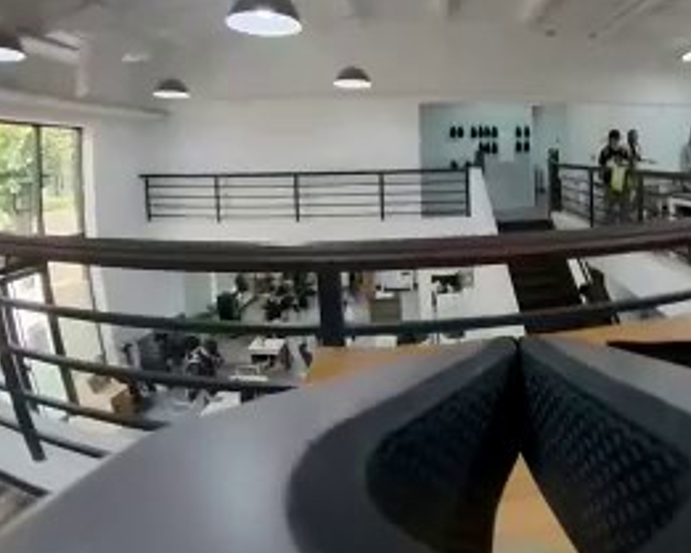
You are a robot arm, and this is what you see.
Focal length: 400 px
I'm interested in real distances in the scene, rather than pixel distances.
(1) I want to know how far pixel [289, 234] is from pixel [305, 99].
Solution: approx 2.2 meters
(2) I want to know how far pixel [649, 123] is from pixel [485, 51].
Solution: approx 2.9 meters
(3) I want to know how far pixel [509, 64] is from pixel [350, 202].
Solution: approx 3.5 meters
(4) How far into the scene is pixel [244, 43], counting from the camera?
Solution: Close to 5.9 meters.
